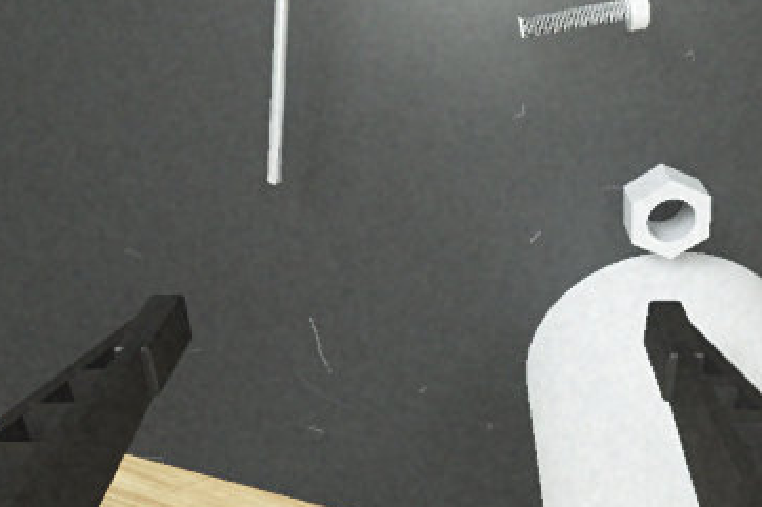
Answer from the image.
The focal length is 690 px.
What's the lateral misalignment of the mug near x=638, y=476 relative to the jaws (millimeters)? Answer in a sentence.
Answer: The left-right offset of the mug near x=638, y=476 with respect to the end effector is 42 millimeters right.
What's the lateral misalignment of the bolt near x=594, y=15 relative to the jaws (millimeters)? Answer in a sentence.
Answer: The left-right offset of the bolt near x=594, y=15 with respect to the end effector is 38 millimeters right.
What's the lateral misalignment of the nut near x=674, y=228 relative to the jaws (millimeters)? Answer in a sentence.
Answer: The left-right offset of the nut near x=674, y=228 with respect to the end effector is 63 millimeters right.
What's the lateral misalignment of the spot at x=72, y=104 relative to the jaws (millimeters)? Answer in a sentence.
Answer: The left-right offset of the spot at x=72, y=104 with respect to the end effector is 85 millimeters left.
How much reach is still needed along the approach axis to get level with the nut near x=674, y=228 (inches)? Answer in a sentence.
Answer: The approach-axis offset between the TCP and the nut near x=674, y=228 is 2 inches.
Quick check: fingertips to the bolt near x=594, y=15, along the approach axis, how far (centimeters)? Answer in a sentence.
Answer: Depth-wise, along the approach, the bolt near x=594, y=15 lies in front of the fingers by 4 centimeters.
